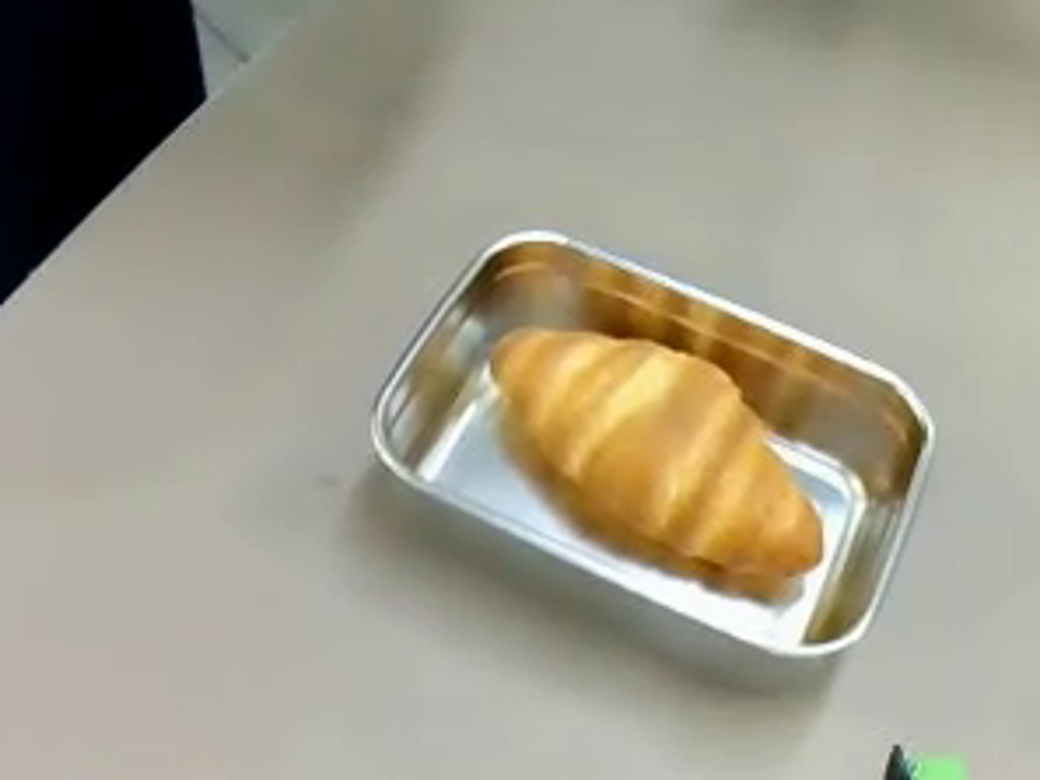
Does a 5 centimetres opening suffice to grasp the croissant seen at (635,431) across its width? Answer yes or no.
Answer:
no
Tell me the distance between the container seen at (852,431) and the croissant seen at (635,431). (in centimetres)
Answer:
about 9.0 centimetres
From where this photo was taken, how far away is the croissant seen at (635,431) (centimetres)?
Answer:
about 45.8 centimetres
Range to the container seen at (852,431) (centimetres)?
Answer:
about 47.9 centimetres
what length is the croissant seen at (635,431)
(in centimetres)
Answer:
about 12.8 centimetres
